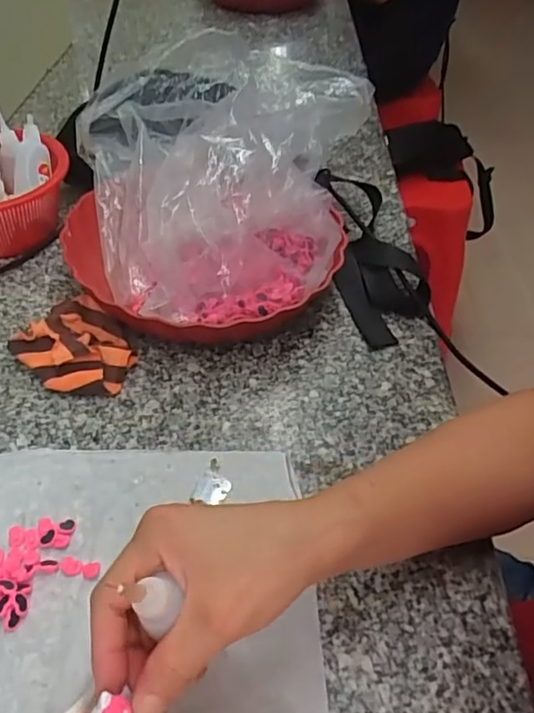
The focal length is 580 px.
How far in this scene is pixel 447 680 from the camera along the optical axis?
325mm

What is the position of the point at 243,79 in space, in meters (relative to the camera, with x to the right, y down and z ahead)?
(-0.026, -0.301, 0.622)

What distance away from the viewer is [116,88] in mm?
566

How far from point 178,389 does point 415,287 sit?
0.826ft

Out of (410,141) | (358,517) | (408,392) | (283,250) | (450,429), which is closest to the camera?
(358,517)

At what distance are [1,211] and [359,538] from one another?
1.319ft

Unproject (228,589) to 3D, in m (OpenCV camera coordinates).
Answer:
(-0.017, 0.098, 0.247)

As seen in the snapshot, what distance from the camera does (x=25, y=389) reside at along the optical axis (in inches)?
17.29

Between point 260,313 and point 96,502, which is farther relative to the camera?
point 260,313

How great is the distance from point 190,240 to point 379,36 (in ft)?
3.38

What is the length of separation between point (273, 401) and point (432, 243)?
82.5 centimetres

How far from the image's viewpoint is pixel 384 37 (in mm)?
1280

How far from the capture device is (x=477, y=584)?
362mm

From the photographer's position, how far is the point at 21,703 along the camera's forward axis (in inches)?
11.74

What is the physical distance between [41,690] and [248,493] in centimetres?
16.3

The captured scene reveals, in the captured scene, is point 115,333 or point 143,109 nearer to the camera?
point 115,333

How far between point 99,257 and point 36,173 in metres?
0.11

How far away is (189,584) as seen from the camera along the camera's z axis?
24.7 cm

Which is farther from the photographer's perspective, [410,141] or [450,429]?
[410,141]

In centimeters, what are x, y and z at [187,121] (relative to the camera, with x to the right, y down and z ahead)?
(-7.8, -22.8, 55.3)

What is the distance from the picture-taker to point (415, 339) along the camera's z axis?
1.653 ft

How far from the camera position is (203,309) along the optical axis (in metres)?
0.47

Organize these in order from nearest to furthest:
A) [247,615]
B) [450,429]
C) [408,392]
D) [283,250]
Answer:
[247,615], [450,429], [408,392], [283,250]
